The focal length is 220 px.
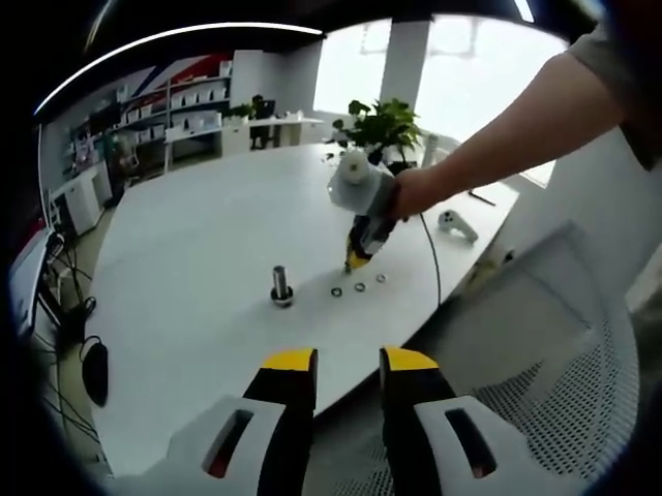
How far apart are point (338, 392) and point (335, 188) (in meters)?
0.260

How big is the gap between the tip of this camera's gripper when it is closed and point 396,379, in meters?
0.051

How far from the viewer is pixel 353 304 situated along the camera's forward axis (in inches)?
13.82

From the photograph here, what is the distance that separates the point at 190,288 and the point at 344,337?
283mm

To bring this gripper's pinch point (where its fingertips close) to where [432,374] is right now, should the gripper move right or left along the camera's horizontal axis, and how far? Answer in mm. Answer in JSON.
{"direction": "right", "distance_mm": 41}

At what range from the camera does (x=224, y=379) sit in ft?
0.714

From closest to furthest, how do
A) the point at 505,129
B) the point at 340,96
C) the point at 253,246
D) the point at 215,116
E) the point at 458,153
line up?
the point at 505,129 → the point at 458,153 → the point at 253,246 → the point at 215,116 → the point at 340,96

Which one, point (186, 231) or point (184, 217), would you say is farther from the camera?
point (184, 217)

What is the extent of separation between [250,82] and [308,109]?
1801 mm

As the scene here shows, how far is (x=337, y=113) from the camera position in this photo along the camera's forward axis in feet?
11.087

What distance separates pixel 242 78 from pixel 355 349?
576.6 centimetres

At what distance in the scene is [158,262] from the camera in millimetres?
348

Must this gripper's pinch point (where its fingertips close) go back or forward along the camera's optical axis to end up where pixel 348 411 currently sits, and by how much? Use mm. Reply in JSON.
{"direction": "forward", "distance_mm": 95}

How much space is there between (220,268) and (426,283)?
40.1 centimetres

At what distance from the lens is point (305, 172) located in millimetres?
835

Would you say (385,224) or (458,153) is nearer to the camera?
(458,153)

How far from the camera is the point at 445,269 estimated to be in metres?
0.452

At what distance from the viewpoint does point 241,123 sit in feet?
8.652

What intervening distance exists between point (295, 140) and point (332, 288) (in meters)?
3.430

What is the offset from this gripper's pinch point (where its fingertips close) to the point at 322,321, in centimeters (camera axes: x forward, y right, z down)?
(19.2, -3.3, 5.4)

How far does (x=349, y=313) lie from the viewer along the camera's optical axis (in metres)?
0.335

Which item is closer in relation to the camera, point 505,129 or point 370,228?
point 505,129

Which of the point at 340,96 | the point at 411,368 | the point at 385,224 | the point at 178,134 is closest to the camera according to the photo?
the point at 411,368

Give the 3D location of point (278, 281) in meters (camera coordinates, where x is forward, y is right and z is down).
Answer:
(0.303, -0.096, 0.042)

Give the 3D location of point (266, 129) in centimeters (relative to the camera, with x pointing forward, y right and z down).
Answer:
(346.7, -149.1, -231.0)

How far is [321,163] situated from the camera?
0.954m

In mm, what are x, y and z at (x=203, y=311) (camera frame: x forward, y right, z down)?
(290, -229, 95)
